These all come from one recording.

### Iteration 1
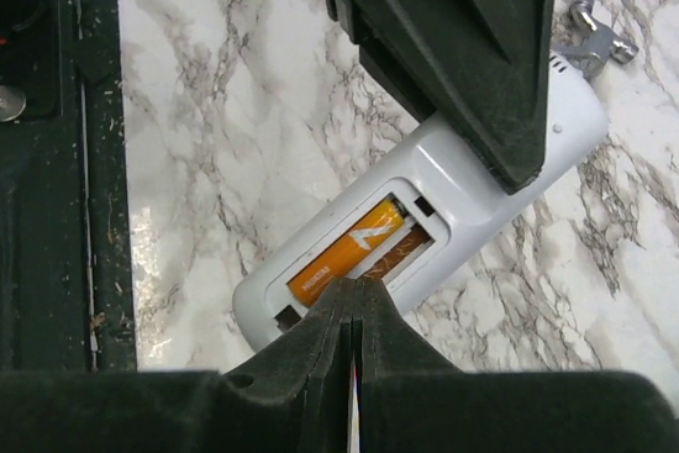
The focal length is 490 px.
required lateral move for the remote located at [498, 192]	right

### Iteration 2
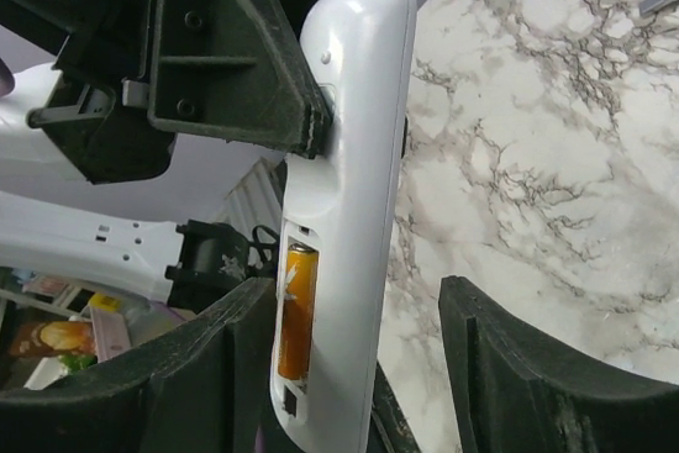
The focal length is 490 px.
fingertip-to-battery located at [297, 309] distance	19 millimetres

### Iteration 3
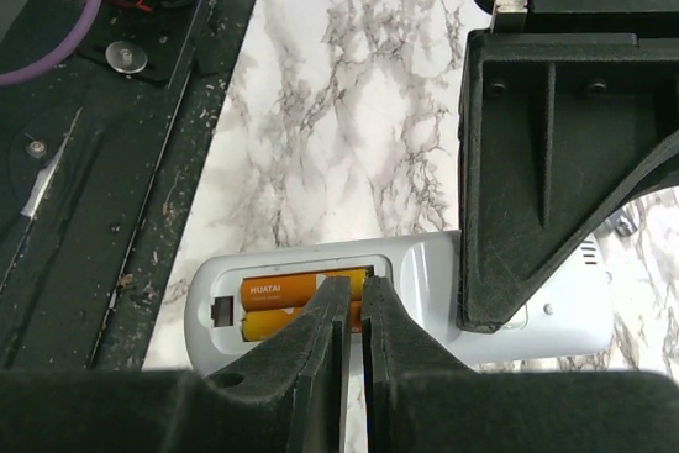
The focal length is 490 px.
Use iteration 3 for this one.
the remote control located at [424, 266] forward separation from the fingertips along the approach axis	9 millimetres
